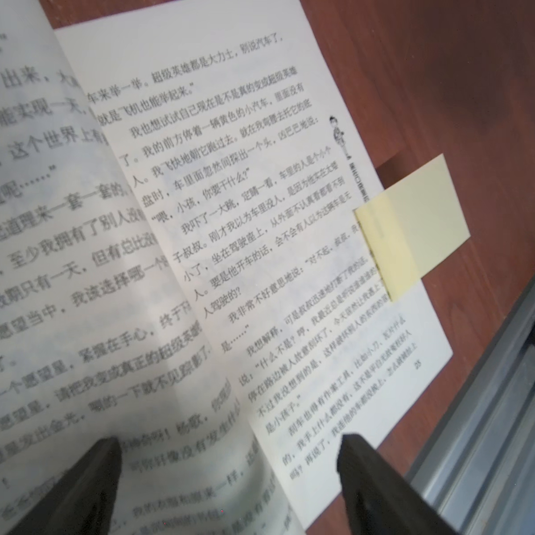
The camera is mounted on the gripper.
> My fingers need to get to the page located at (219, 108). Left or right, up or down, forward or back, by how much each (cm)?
Approximately 0.6 cm left, 8.9 cm up and 9.0 cm forward.
